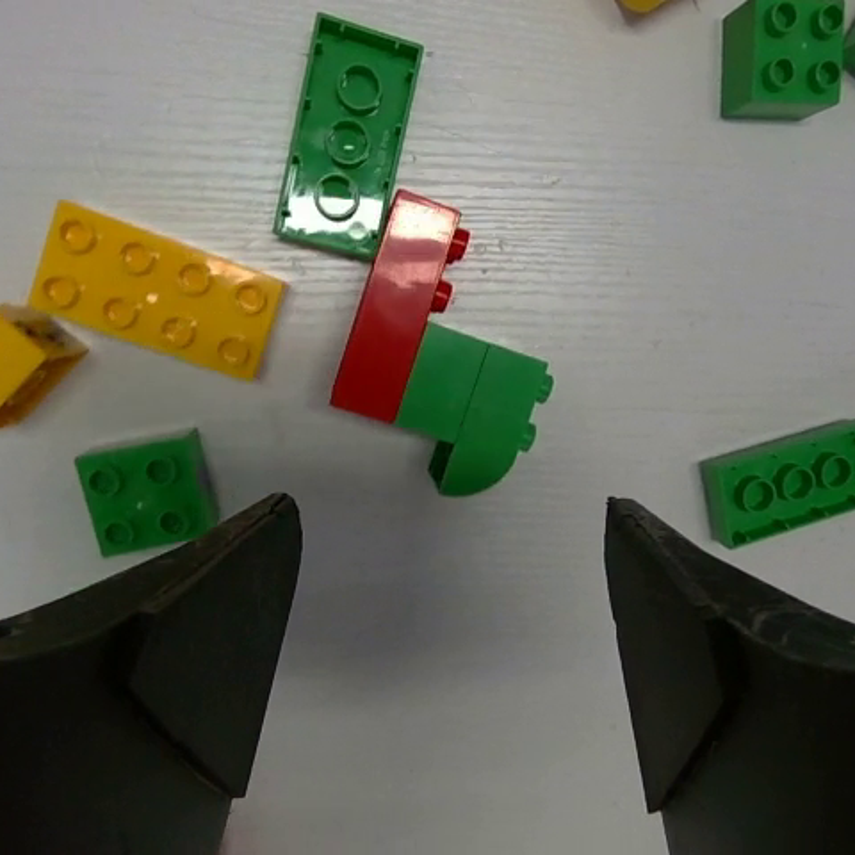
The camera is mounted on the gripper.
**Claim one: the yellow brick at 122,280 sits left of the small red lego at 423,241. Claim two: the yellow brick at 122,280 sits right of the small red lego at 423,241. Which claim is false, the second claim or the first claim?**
the second claim

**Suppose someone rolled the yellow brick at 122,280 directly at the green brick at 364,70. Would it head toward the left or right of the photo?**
right

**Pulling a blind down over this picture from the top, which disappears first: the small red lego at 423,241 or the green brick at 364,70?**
the green brick

